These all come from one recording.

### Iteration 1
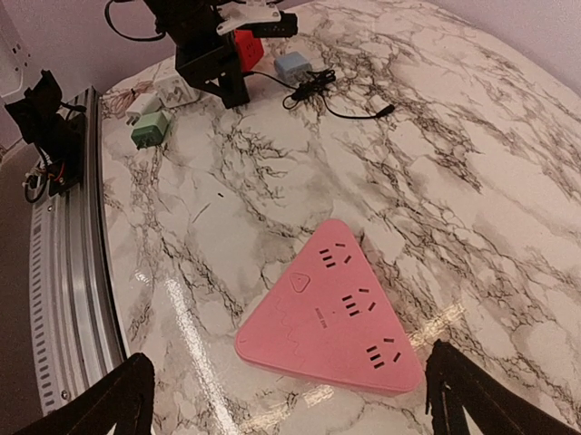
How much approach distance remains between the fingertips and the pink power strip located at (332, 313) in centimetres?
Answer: about 10.0 centimeters

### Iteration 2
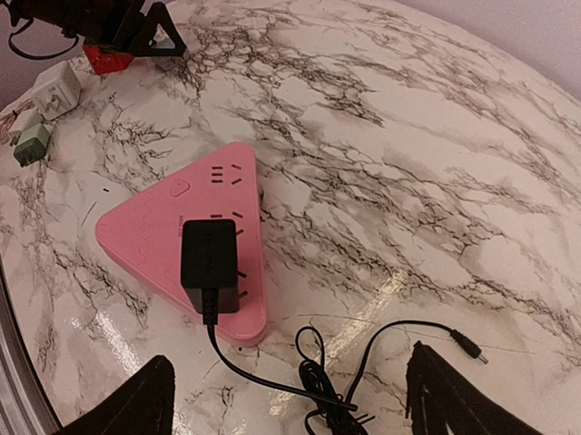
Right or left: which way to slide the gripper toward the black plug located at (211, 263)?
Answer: left
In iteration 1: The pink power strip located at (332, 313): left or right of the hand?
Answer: right
